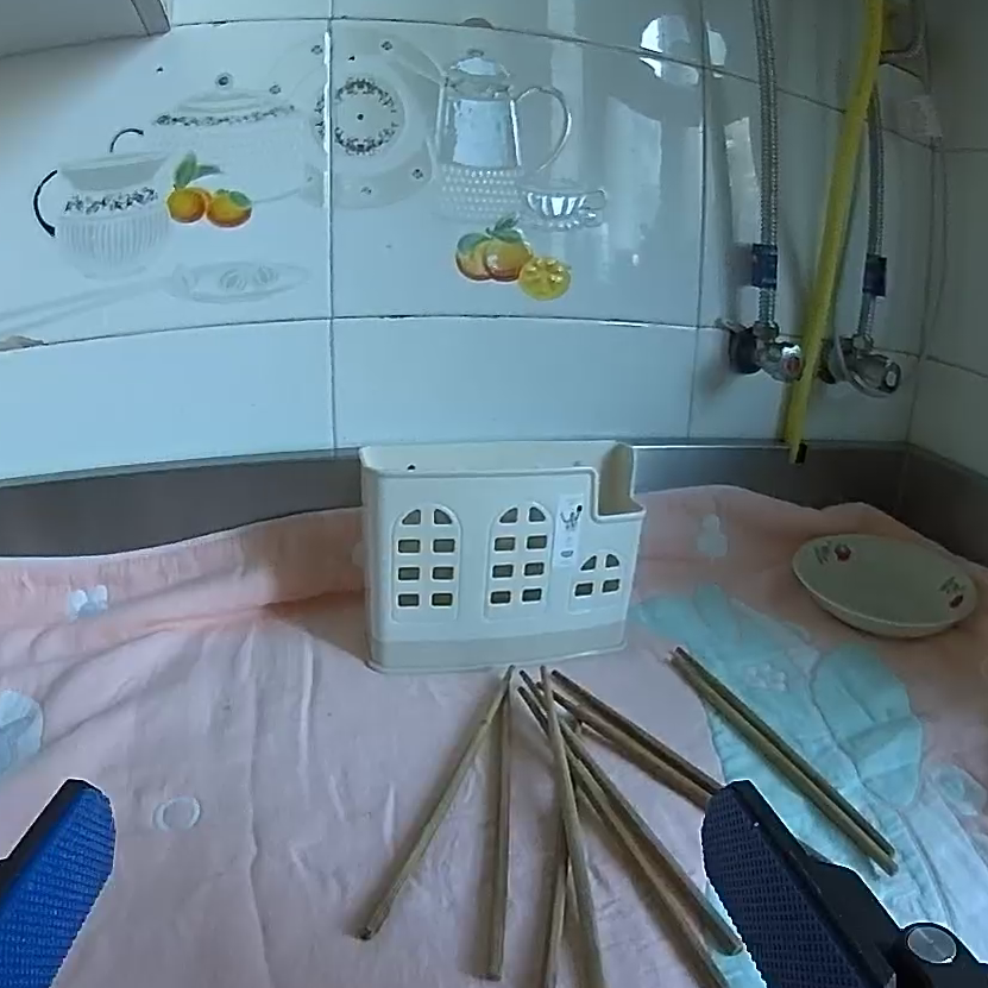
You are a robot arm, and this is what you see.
the white holder seen at 503,551 breadth: 18.9 centimeters
farther from viewpoint the dish seen at 892,589 vs the white holder seen at 503,551: The dish
